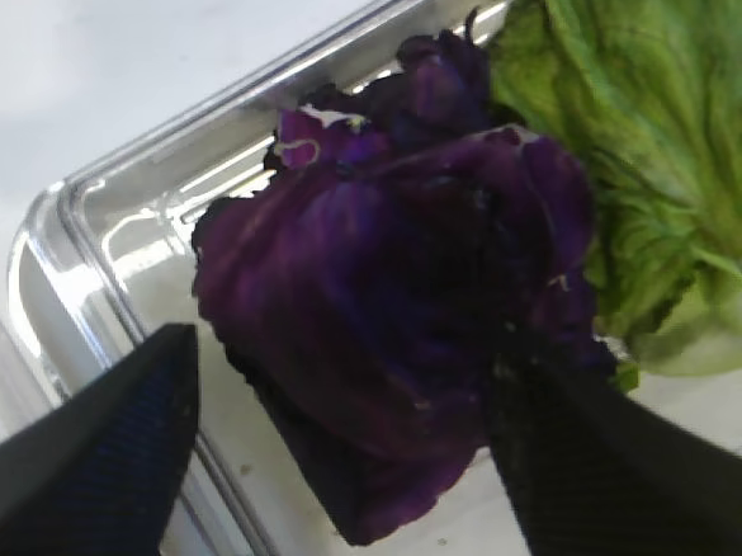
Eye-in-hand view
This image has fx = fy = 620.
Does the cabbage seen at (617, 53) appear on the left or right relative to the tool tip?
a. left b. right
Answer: b. right
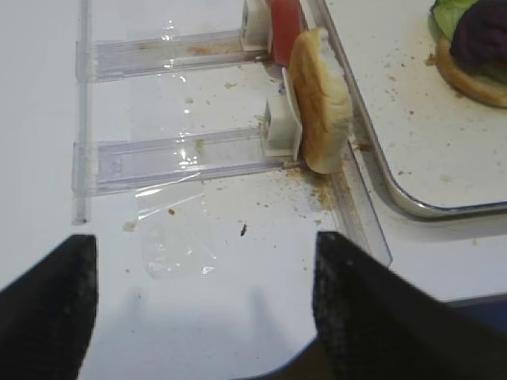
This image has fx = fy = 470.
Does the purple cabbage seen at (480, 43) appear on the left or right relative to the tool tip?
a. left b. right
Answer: b. right
